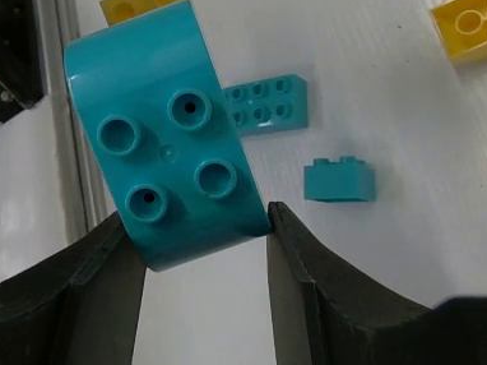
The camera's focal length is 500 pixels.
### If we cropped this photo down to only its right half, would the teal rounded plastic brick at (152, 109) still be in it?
no

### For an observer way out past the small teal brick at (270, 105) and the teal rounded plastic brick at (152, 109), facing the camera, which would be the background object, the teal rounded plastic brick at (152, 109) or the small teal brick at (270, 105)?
the teal rounded plastic brick

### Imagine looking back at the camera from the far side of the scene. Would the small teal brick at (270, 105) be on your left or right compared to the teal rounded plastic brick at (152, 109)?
left

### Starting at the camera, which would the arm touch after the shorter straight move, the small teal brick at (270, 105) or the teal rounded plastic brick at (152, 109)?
the teal rounded plastic brick

